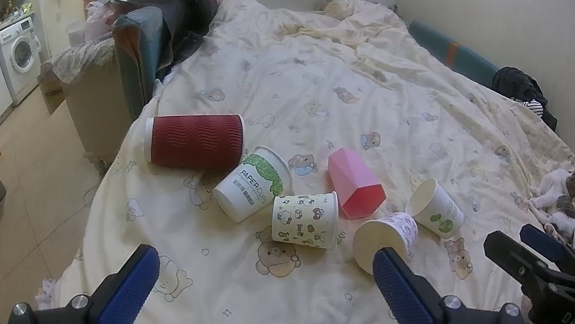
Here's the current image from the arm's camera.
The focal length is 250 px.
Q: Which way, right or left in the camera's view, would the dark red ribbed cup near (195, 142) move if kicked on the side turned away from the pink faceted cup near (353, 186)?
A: Right.
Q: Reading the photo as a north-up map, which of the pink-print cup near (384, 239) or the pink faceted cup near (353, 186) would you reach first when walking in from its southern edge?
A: The pink-print cup.
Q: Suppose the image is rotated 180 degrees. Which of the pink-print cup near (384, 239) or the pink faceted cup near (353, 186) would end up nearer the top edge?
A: The pink-print cup.
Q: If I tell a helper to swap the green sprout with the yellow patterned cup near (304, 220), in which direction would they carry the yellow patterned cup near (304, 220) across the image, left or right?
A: Right.
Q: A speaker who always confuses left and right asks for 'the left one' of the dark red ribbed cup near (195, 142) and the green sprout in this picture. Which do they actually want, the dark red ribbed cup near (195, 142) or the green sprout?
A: The green sprout.
